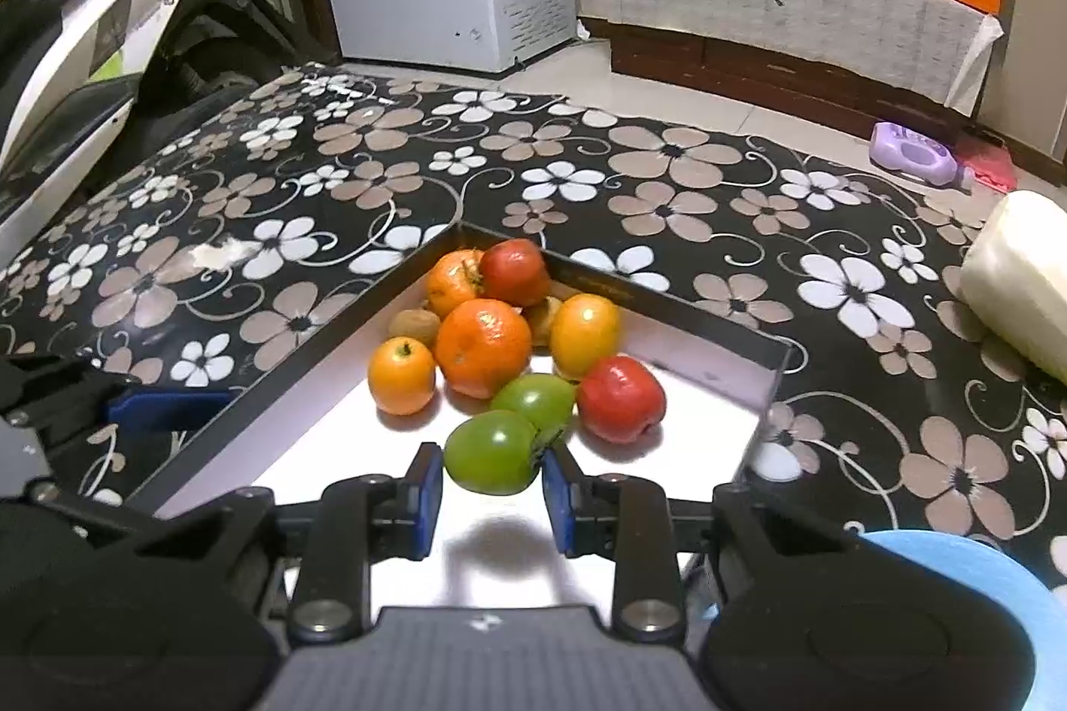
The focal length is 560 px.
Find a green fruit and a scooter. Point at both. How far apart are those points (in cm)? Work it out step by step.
Green fruit: pixel (536, 399), depth ≈ 21.4 cm
Scooter: pixel (65, 52), depth ≈ 71.0 cm
Offset across the image ≈ 94.1 cm
Depth offset = 71.0 - 21.4 = 49.6 cm
Total distance = √(offset across the image² + depth offset²) = √(94.1² + 49.6²) = 106.4 cm
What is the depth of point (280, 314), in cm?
31.2
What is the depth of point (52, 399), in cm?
14.5
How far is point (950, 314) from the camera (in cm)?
25.0
